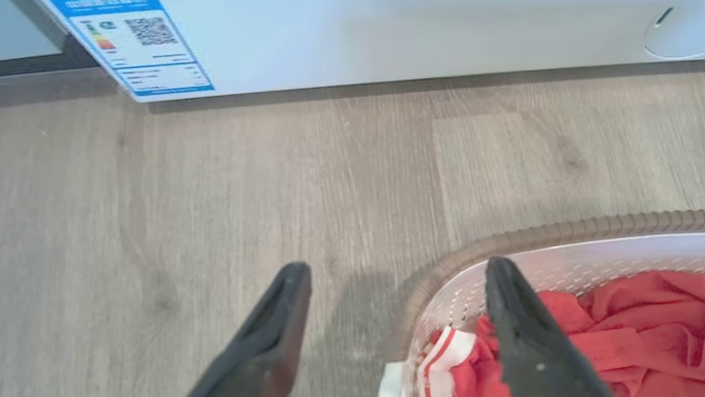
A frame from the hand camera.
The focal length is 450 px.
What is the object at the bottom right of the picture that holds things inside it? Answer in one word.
Basket
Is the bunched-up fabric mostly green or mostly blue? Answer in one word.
Red
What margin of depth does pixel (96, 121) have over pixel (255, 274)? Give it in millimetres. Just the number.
68
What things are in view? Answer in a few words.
White appliance, label, floor, basket, red cloth, gripper fingers
